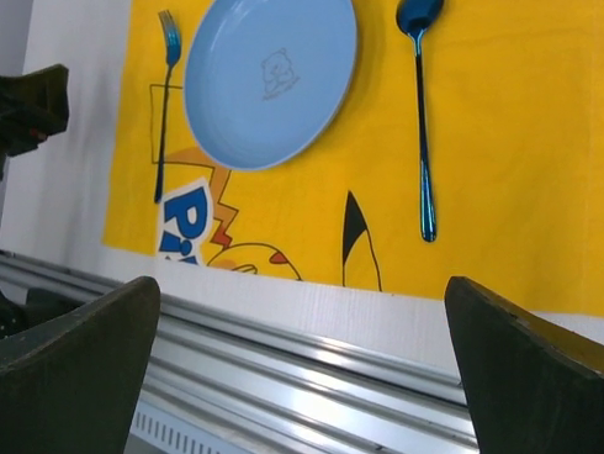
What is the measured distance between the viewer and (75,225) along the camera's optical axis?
2.089 ft

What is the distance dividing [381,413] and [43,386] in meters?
0.33

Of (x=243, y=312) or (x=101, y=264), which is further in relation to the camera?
(x=101, y=264)

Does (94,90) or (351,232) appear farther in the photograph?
(94,90)

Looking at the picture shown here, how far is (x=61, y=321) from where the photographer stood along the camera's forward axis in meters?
0.10

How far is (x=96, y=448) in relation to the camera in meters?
0.11

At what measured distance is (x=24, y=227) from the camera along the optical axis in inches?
28.19

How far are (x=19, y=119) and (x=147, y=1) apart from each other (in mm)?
216

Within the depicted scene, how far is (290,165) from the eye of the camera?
441 mm

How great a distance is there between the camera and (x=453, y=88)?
0.36m

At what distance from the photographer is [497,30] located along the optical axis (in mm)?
342

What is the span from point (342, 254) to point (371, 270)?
0.03 metres

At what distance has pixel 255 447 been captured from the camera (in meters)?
0.44

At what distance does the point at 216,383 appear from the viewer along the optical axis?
1.559 ft

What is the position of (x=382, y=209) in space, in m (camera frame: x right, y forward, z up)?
(0.065, 0.386, 0.014)

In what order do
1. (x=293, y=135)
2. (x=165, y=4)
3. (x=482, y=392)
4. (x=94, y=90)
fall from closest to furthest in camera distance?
(x=482, y=392) < (x=293, y=135) < (x=165, y=4) < (x=94, y=90)

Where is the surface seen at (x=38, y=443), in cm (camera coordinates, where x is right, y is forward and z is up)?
(-4.5, 8.4, -3.7)

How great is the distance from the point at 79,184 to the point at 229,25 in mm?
307

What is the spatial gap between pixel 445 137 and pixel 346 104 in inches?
3.72

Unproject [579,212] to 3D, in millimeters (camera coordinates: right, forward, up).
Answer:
(180, 306, 9)

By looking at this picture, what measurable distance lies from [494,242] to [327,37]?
22.9 centimetres

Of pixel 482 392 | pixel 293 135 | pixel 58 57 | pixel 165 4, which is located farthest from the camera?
pixel 58 57

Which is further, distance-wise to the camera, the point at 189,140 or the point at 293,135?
the point at 189,140
